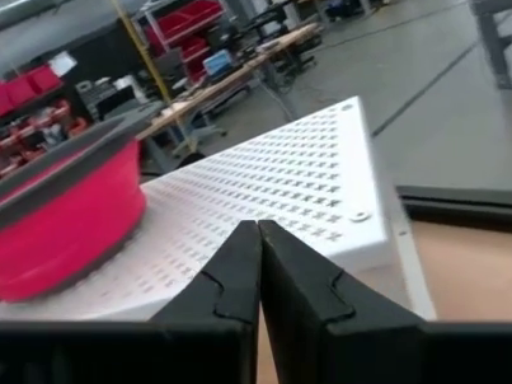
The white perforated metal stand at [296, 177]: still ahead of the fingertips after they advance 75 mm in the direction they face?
Yes.
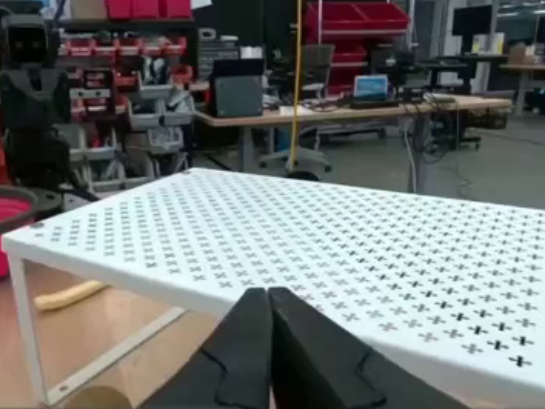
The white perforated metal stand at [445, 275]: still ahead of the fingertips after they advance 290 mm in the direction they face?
No.
